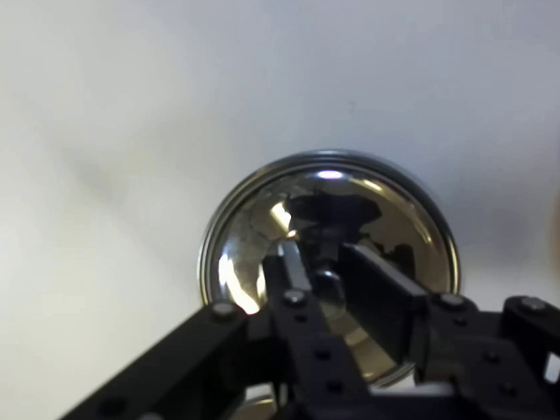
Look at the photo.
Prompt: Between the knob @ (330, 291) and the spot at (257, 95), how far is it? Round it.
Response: The spot at (257, 95) and the knob @ (330, 291) sit about 3 inches from each other.

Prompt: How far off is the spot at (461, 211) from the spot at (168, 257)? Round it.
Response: The spot at (461, 211) lies at a distance from the spot at (168, 257) of about 4 inches.

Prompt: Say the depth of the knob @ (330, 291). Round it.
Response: The knob @ (330, 291) sits 7 inches from the camera.

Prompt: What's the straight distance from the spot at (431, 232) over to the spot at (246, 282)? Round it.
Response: The real-world distance between the spot at (431, 232) and the spot at (246, 282) is approximately 3 inches.

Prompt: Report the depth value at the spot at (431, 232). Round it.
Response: From the lens, the spot at (431, 232) is about 7 inches away.

